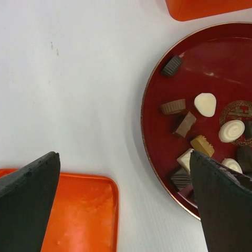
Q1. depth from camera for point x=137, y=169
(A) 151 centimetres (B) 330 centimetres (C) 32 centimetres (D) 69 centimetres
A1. C

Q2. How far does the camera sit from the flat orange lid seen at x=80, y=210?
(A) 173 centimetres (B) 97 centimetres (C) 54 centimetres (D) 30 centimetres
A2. D

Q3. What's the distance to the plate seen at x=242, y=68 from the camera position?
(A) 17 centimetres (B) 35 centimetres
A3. B

